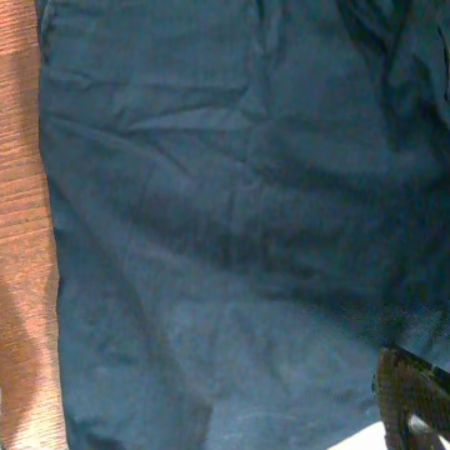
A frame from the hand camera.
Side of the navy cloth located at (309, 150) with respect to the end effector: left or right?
Pretty sure it's right.
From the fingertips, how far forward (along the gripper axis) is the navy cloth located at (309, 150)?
I'd say 6.6in.
